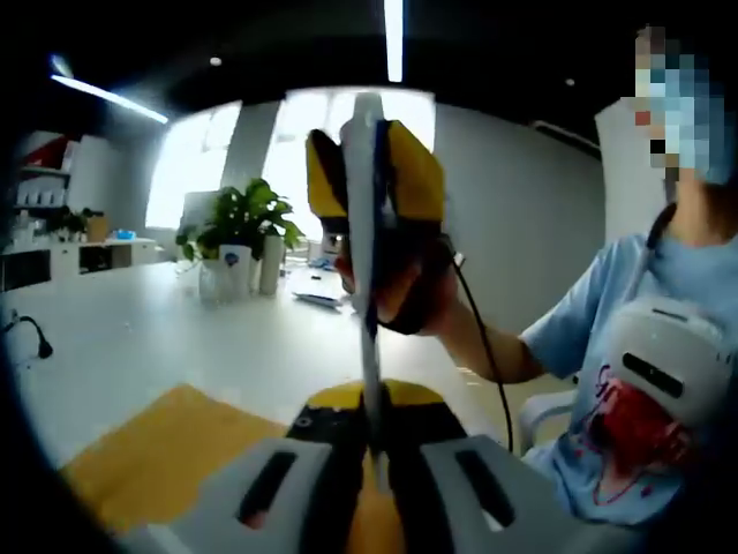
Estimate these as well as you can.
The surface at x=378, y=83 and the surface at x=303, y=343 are 111.0 inches apart.
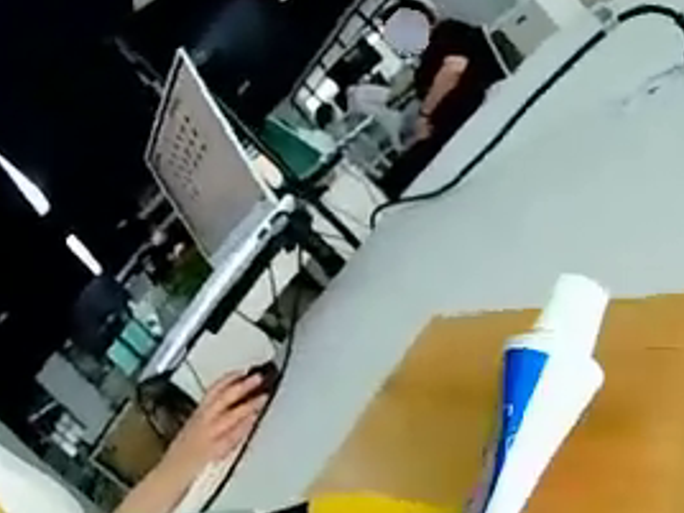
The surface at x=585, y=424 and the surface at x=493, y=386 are 2.1 inches apart.
